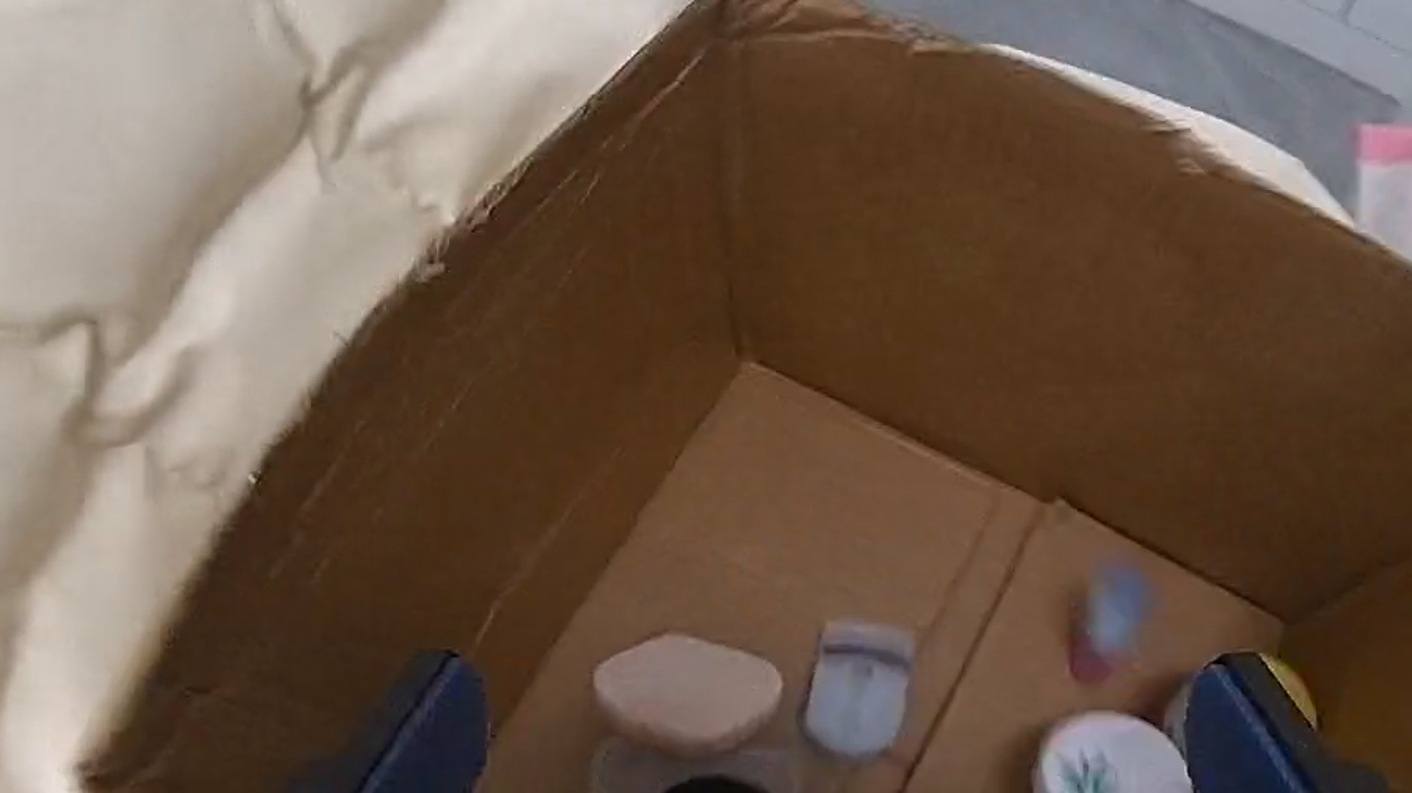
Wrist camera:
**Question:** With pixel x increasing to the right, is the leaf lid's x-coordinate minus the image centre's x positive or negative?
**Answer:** Positive.

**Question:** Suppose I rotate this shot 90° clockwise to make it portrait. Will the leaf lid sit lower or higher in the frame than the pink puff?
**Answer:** Lower.

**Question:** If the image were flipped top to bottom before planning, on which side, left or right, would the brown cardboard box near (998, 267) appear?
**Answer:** Right.

